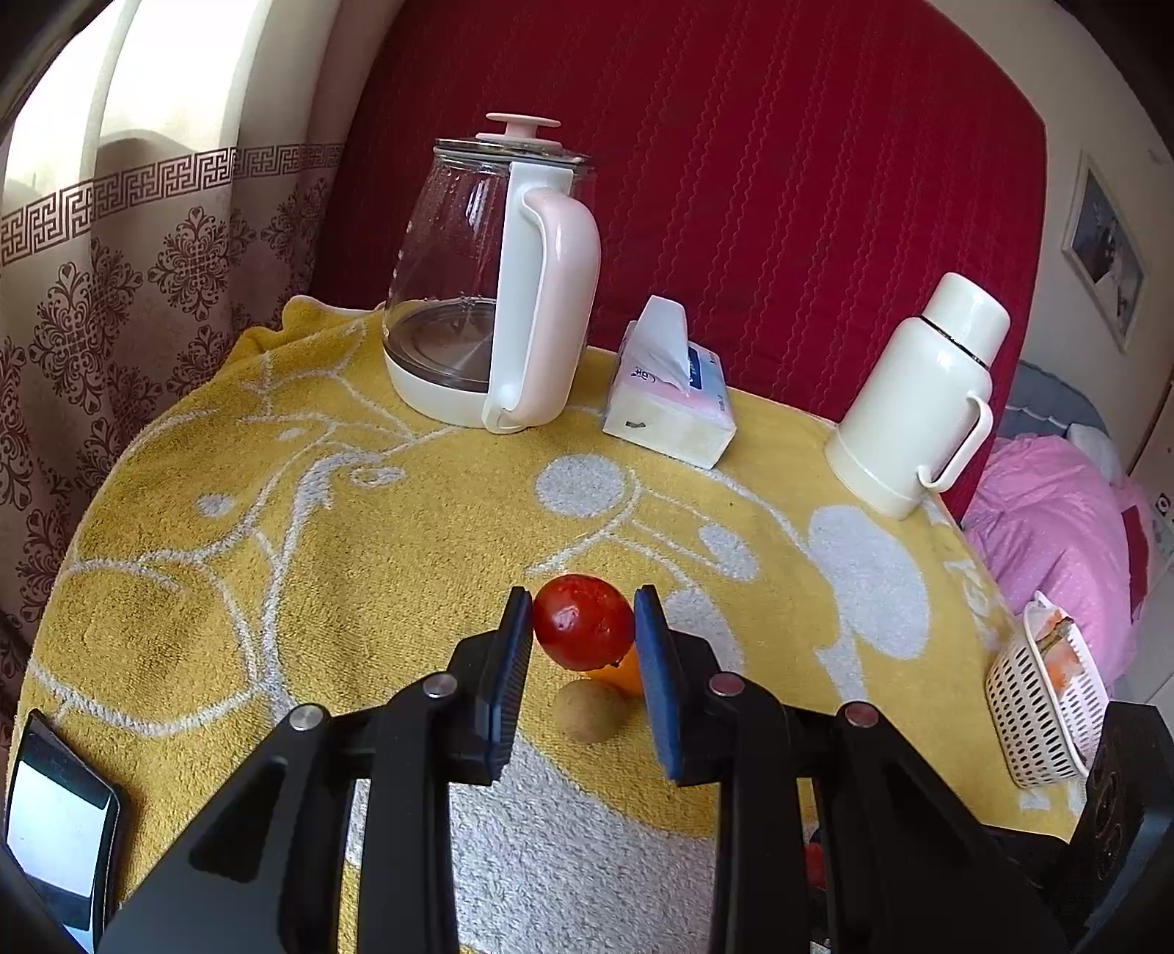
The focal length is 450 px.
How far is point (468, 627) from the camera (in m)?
0.185
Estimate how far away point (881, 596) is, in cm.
27.4
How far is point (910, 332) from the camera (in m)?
0.318
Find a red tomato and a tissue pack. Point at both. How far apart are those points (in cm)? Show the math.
Red tomato: at (585, 624), depth ~ 11.7 cm
Tissue pack: at (666, 398), depth ~ 30.7 cm
Offset in the image plane ~ 11.3 cm
Depth offset = 30.7 - 11.7 = 19.0 cm
Distance = sqrt(offset in the image plane**2 + depth offset**2) = sqrt(11.3**2 + 19.0**2) = 22.1 cm
